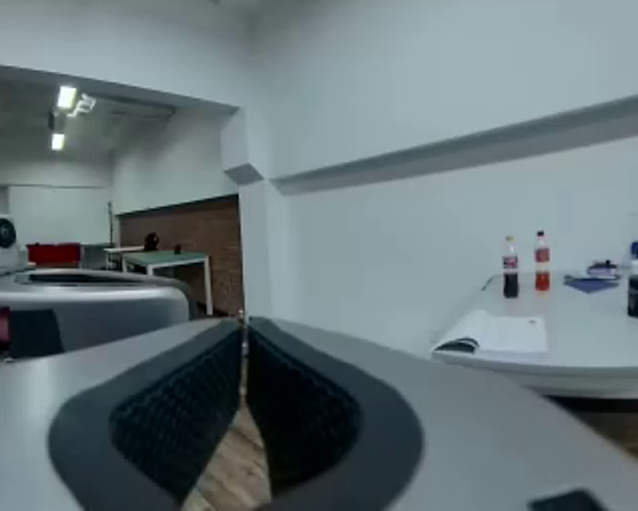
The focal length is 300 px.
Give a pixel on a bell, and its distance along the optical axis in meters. not visible
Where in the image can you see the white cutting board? no white cutting board in view
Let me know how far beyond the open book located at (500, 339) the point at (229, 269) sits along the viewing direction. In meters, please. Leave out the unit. 2.50
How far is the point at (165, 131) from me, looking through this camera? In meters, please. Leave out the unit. 3.79
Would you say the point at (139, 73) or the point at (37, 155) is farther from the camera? point at (37, 155)
